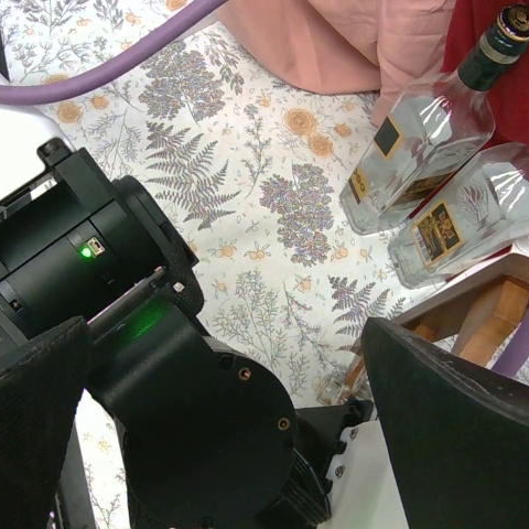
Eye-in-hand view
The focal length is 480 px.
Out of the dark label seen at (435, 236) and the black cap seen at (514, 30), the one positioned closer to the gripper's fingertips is the black cap.
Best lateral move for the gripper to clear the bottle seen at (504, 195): left.
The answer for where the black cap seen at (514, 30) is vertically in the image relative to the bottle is up.
